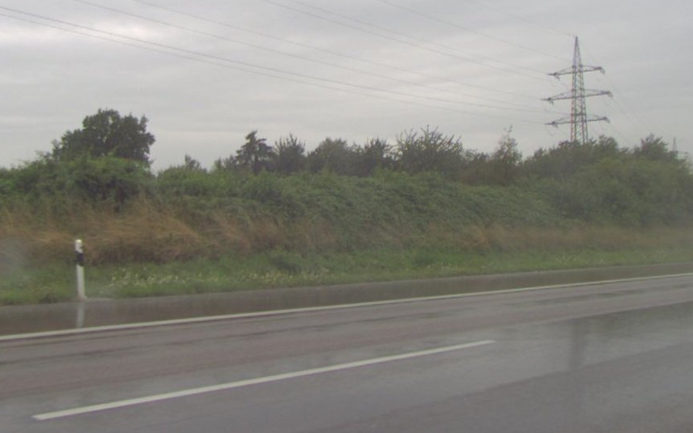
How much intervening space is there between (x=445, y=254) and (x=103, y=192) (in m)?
11.2

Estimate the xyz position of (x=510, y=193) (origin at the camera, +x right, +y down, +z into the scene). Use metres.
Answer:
(6.98, -0.96, 36.04)

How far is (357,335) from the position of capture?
994cm

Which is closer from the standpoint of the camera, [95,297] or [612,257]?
[95,297]

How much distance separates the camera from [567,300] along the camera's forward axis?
1459 centimetres

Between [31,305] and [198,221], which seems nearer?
[31,305]

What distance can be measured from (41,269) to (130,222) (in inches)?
147

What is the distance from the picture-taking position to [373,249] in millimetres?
24503

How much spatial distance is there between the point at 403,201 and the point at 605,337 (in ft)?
61.7

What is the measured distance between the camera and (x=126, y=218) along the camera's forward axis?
1942 cm

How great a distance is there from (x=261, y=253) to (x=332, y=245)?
3.08m

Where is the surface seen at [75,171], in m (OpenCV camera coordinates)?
(-7.02, -1.14, 20.13)

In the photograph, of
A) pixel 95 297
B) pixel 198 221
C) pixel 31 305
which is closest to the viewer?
pixel 31 305

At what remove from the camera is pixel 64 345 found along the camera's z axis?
8.70 m

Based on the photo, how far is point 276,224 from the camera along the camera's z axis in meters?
22.8

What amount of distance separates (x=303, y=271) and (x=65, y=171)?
6749 mm

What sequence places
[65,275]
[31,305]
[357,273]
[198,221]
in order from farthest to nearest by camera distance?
[198,221]
[357,273]
[65,275]
[31,305]

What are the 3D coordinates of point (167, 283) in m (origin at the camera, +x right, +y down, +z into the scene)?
(-3.63, 1.30, 15.87)

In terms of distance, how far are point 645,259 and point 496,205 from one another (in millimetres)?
5662

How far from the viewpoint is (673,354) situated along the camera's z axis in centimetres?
891

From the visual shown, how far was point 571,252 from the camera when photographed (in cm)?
3231

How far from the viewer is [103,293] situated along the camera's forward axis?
14.9 meters

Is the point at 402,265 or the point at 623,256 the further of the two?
the point at 623,256
